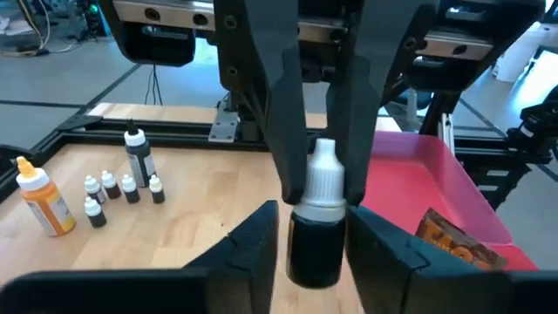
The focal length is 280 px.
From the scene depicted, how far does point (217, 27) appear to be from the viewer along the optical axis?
0.110 meters

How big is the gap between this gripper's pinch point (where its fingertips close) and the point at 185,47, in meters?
0.103

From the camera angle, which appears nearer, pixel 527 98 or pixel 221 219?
pixel 221 219

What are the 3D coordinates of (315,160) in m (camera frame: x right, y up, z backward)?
(0.011, 0.000, -0.089)

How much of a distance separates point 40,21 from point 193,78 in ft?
7.795

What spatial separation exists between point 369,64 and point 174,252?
35.9 centimetres

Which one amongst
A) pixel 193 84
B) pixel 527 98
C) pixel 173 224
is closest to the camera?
pixel 173 224

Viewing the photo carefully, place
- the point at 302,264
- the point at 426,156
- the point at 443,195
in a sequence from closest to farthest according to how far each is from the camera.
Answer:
the point at 302,264, the point at 443,195, the point at 426,156

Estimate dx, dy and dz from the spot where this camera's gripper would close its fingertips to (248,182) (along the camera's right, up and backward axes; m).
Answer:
(-0.066, -0.021, -0.384)

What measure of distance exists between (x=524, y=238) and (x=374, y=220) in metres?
1.905

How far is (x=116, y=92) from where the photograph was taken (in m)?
2.609

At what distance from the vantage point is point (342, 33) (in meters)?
0.124

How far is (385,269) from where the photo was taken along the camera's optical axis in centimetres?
6.9

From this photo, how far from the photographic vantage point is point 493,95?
3.149 meters

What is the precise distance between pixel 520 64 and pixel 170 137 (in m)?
4.243

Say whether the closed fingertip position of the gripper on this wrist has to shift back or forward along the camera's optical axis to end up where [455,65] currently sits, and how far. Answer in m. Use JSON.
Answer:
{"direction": "forward", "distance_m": 0.044}

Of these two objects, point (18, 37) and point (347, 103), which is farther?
point (18, 37)

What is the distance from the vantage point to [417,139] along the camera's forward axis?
55.0 cm

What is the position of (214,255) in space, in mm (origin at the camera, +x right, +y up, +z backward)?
(-15, -22, -64)

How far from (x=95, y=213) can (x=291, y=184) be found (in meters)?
0.398

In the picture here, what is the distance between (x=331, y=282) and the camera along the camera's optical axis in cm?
8.9

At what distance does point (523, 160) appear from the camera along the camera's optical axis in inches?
23.08

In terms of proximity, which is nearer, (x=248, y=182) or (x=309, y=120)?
(x=248, y=182)

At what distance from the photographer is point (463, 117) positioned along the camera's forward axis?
265.8 cm

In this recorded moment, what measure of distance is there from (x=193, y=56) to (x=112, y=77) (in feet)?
10.929

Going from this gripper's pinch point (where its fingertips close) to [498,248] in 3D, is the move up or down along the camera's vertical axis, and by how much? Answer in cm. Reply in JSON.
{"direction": "down", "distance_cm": 7.9}

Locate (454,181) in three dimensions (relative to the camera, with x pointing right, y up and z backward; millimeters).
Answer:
(291, -37, -470)
